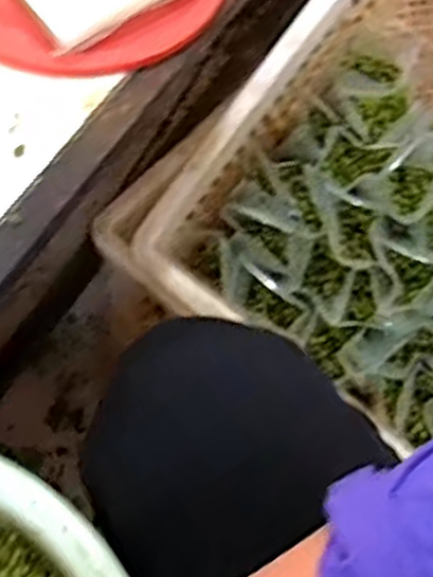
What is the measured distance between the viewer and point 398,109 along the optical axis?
2.312ft

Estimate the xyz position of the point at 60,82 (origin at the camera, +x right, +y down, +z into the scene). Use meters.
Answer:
(-0.104, -0.138, 0.540)

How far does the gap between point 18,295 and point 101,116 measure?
0.460 m

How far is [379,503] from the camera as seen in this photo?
33.7 cm

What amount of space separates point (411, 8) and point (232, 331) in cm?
42.8

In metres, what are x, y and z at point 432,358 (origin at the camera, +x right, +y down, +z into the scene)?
(0.169, 0.053, 0.679)

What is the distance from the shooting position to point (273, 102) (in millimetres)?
685

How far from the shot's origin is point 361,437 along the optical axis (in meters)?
0.520

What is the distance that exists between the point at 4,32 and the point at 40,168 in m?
0.118

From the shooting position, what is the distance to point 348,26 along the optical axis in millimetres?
704

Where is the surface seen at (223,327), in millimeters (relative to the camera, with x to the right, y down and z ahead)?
(4, 24, 523)

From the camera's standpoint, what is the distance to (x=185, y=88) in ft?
3.762

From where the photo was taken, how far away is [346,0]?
0.668 m

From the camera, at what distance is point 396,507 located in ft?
1.090

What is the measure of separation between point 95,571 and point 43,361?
1.565 feet

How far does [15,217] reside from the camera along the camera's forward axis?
0.499 meters
